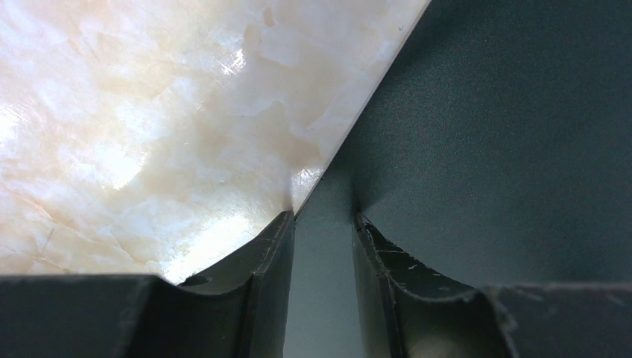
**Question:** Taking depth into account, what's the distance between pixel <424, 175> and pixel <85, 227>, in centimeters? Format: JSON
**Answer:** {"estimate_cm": 15.8}

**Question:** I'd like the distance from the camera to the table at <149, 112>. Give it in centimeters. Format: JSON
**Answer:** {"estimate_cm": 11.7}

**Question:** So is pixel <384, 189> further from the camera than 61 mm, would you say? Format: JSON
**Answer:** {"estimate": true}

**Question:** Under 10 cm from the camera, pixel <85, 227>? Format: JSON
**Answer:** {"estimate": false}

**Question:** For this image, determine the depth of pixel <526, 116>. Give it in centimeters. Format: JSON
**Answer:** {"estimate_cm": 12.6}

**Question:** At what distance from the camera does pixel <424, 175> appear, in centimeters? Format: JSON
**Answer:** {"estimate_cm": 14.1}

